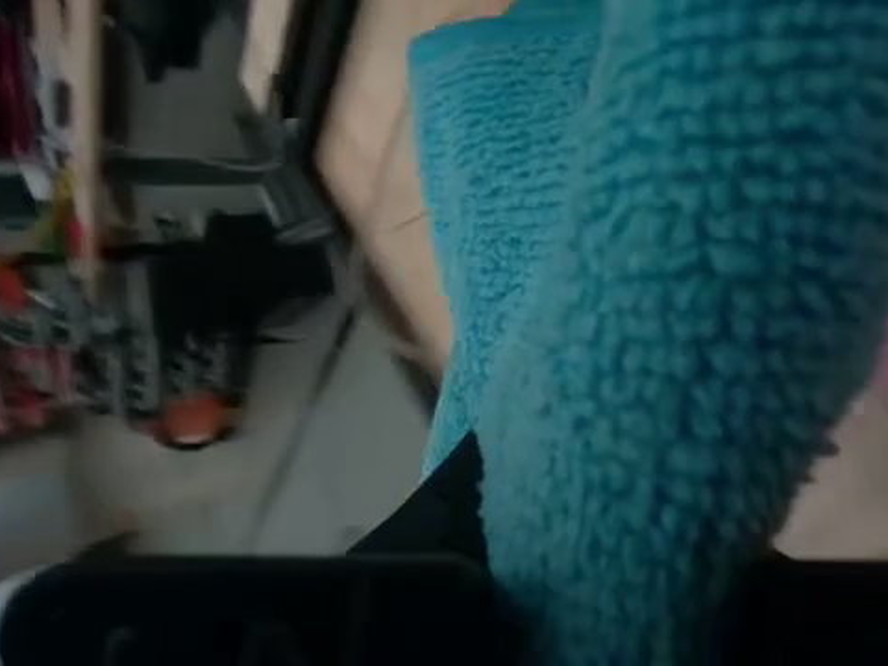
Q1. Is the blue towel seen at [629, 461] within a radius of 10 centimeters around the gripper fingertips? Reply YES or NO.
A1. YES

